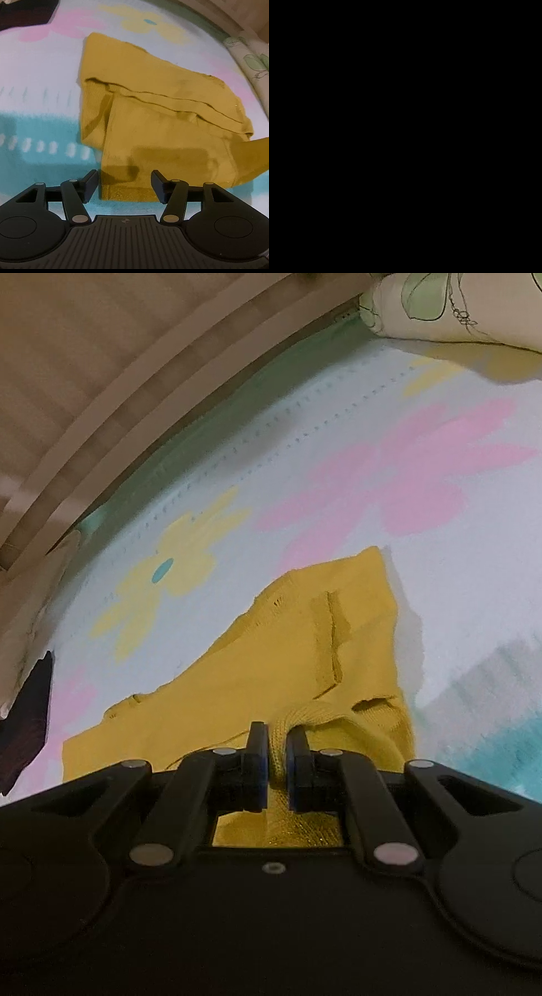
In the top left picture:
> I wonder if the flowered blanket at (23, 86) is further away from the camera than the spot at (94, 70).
no
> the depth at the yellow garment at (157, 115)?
0.202 meters
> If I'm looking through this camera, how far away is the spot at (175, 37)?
0.440 meters
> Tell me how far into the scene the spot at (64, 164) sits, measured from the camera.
0.152 meters
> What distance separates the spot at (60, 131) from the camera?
0.167 meters
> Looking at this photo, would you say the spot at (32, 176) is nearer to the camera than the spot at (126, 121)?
yes
